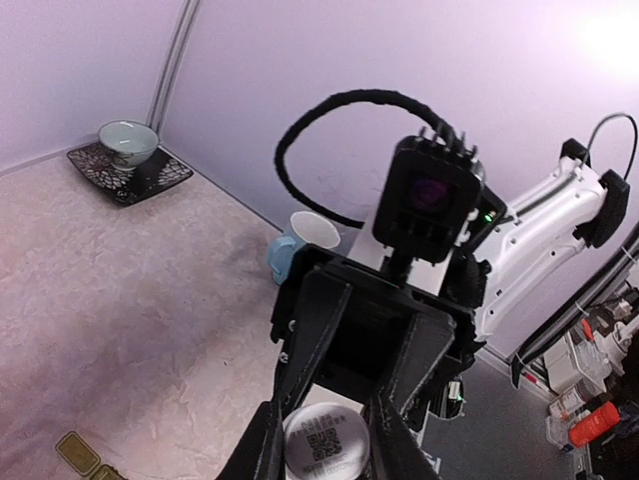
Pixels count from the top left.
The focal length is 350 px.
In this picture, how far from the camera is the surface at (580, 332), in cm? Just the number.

69.4

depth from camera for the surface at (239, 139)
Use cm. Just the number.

73.3

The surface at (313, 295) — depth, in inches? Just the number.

5.9

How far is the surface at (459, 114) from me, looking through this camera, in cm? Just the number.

54.5

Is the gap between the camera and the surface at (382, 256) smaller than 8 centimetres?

no

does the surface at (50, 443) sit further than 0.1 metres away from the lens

yes

